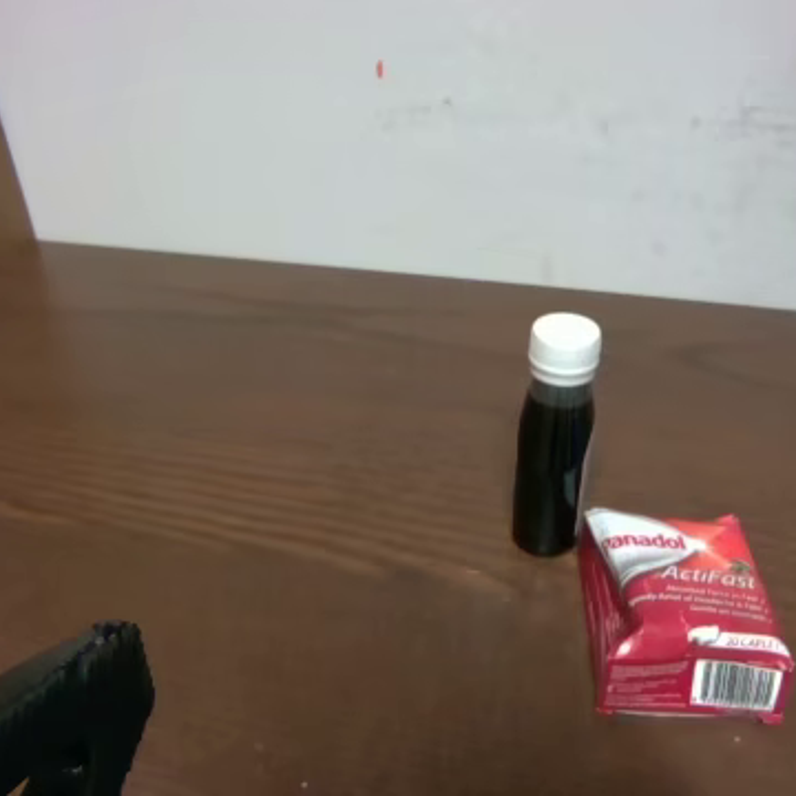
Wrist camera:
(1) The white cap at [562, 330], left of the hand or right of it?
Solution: Right.
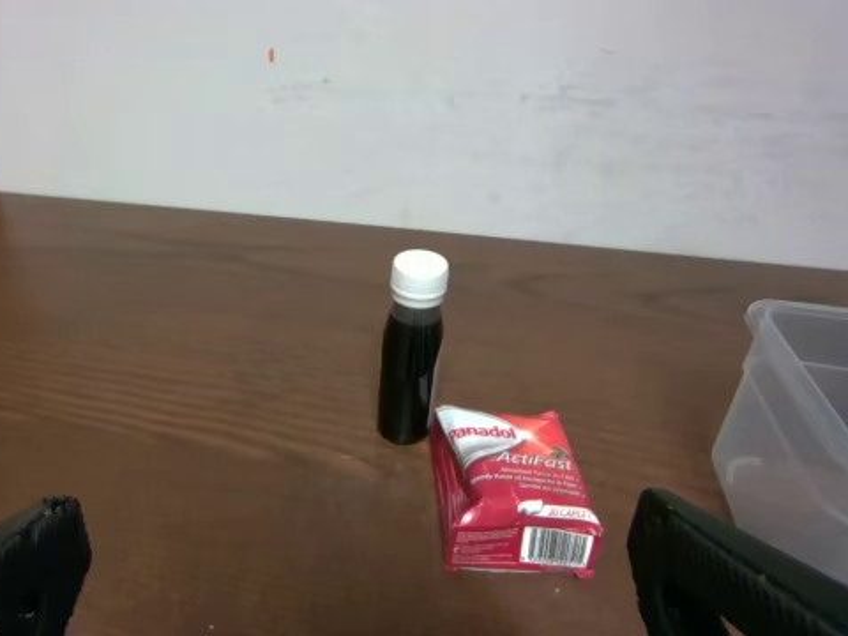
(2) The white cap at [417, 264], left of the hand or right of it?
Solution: Right.
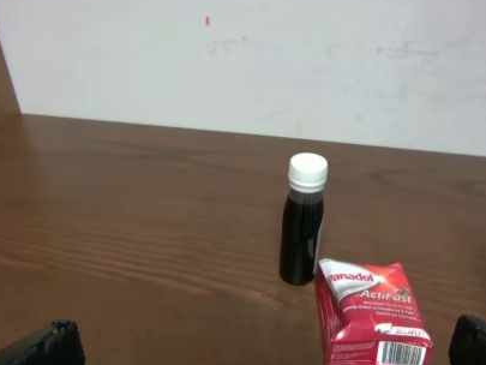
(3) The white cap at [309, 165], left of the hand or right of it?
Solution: Right.
